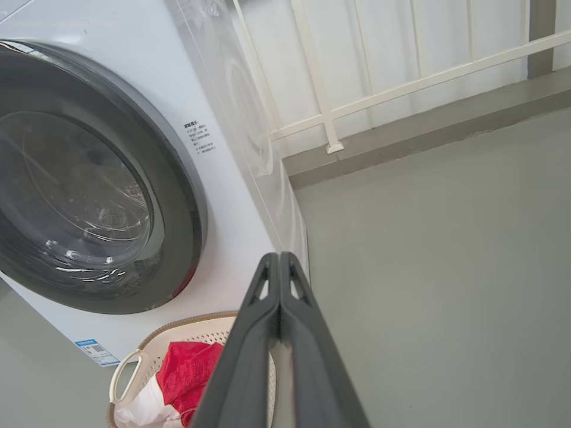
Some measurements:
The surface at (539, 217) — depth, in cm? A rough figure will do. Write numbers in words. sixty-three centimetres
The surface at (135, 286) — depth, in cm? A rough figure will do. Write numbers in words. fifty centimetres
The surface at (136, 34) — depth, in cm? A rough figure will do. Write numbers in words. thirty-three centimetres
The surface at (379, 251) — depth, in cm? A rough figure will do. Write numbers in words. seventy-two centimetres
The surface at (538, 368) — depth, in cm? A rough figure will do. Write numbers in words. forty-one centimetres
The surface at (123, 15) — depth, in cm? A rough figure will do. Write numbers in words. thirty-two centimetres
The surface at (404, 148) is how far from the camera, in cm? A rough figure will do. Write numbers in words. one hundred eleven centimetres
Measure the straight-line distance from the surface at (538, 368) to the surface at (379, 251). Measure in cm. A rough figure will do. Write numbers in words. thirty-six centimetres
